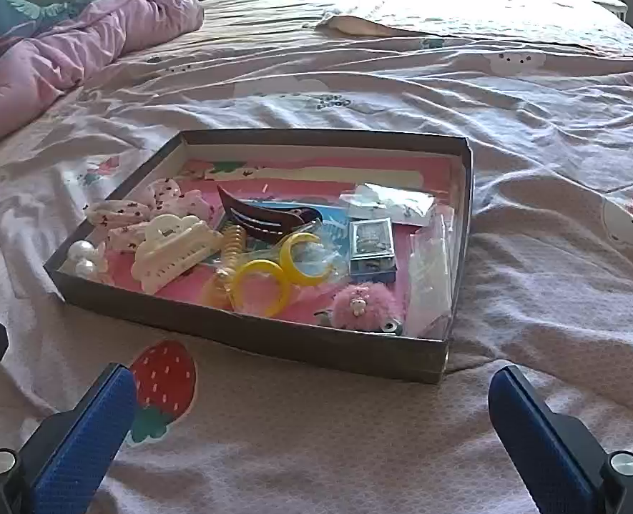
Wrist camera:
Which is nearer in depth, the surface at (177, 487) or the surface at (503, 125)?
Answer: surface at (177, 487)
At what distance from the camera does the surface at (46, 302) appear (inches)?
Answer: 12.3
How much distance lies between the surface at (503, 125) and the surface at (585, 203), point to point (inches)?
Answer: 7.0
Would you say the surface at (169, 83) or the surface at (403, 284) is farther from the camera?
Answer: surface at (169, 83)
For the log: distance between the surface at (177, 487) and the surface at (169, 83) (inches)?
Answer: 27.7
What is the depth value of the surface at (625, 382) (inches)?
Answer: 7.7
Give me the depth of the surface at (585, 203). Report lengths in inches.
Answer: 12.1
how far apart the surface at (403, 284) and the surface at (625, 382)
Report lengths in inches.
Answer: 6.3
